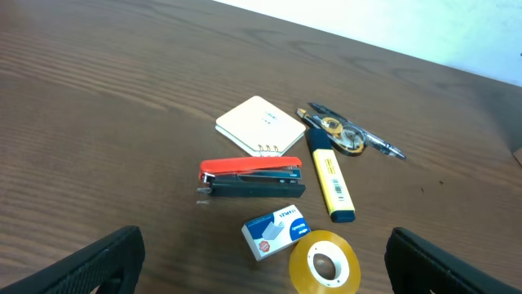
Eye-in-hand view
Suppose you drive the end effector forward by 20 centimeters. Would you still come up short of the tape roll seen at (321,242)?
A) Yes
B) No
B
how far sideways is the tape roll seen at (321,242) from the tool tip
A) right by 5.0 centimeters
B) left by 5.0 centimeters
A
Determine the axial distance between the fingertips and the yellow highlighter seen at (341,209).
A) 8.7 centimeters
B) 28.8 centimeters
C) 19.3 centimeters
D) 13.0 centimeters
D
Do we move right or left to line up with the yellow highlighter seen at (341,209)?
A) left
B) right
B
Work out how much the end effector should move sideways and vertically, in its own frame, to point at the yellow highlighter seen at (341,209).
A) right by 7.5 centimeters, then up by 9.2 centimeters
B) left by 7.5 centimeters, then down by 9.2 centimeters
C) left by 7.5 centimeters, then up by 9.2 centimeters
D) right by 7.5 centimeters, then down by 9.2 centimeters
D
